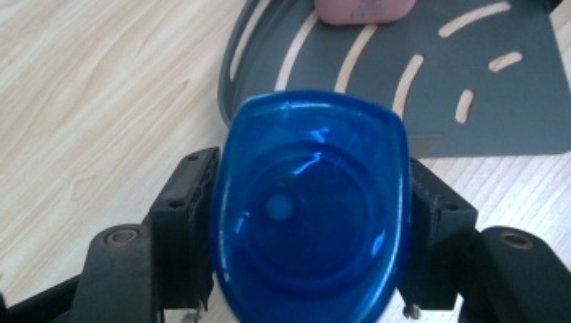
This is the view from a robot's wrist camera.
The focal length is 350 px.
The camera sees the blue cap @ (310, 232) at a depth of 8.2 cm.
Relative to the camera, the spot at (391, 67) sits at a depth of 24.8 cm.
The estimated depth of the spot at (55, 99) from the camera is 24.9 cm.
Measured from the camera, the spot at (153, 177) is 23.0 cm away.
